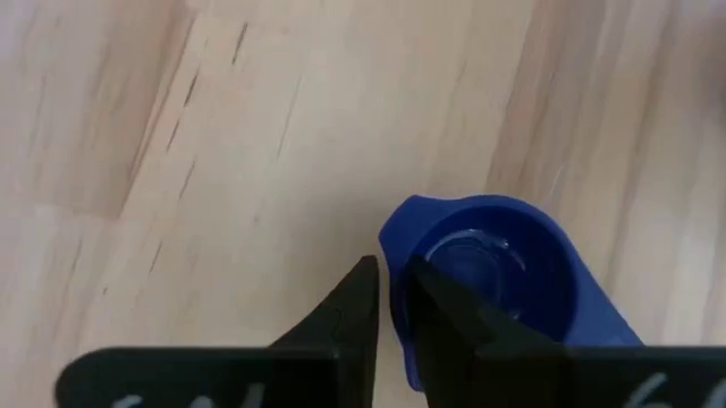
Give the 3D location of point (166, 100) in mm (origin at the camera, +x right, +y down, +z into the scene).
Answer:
(-61, -34, 115)

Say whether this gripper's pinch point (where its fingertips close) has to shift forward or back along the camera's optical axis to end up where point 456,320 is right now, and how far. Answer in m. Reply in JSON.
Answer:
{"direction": "back", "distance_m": 0.042}

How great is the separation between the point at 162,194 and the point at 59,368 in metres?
0.060

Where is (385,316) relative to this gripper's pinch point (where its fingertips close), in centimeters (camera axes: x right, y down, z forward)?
(-0.2, 1.7, 0.8)

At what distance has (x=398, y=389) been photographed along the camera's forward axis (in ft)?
0.381

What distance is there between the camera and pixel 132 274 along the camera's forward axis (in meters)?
0.111

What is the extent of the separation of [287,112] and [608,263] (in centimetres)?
11.9

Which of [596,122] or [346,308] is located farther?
[596,122]

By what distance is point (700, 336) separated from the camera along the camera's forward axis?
125 mm

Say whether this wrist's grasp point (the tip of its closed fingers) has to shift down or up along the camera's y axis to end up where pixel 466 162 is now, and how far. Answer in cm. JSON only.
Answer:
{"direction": "up", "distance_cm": 3.3}

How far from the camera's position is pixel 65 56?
11.3 cm

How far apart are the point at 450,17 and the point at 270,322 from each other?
11.7 cm

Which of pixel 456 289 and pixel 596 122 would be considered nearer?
pixel 456 289

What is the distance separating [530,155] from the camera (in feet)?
0.406

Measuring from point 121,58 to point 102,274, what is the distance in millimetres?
68

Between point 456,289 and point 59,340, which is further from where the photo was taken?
point 59,340

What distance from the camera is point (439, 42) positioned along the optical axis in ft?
0.404

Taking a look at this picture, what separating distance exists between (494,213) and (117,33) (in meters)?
0.129

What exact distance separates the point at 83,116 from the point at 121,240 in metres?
0.041

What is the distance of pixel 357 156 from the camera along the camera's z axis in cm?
11.9

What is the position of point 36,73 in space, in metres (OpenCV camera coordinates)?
(-0.100, -0.041, 0.112)

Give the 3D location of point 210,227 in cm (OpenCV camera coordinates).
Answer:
(-4.6, 0.6, 11.4)

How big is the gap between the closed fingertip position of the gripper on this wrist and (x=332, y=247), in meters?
0.021

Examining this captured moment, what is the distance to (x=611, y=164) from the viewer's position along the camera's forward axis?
126mm

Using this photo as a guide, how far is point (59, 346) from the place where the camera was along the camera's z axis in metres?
0.108
